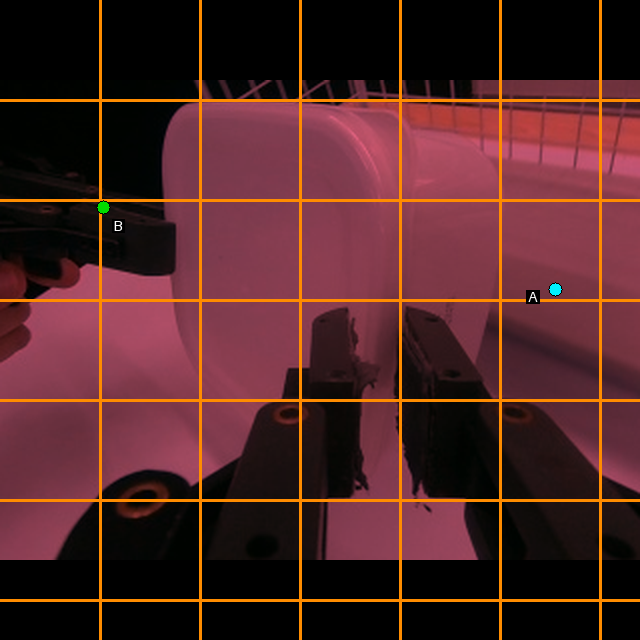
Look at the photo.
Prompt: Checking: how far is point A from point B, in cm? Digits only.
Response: 23.5

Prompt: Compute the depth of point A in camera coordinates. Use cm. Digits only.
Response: 24.4

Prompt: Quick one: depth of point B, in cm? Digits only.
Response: 18.2

